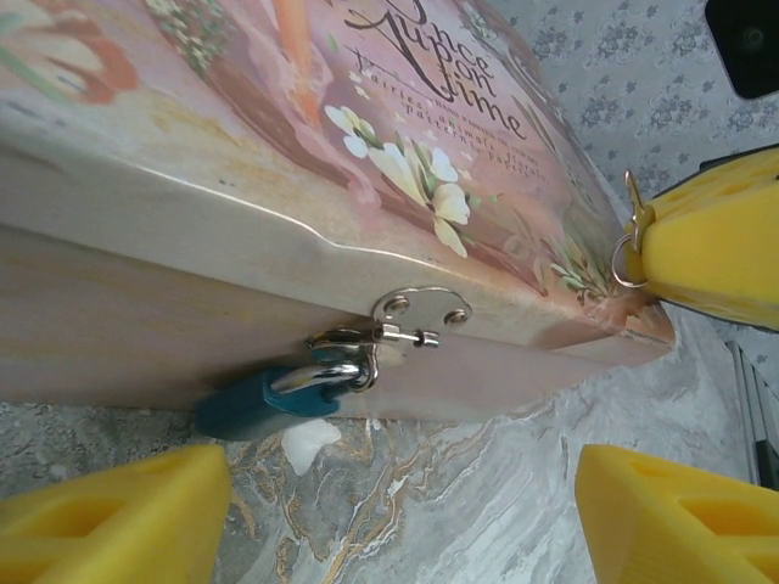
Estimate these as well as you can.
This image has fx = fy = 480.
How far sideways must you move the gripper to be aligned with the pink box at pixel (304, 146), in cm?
Left 1.6 centimeters.
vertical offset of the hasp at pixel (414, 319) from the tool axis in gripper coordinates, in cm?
Up 2.4 centimeters.
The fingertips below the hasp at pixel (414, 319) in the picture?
Yes.
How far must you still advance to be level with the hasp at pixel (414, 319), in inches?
~0.6 inches.
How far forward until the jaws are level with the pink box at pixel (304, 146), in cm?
~1.3 centimeters.
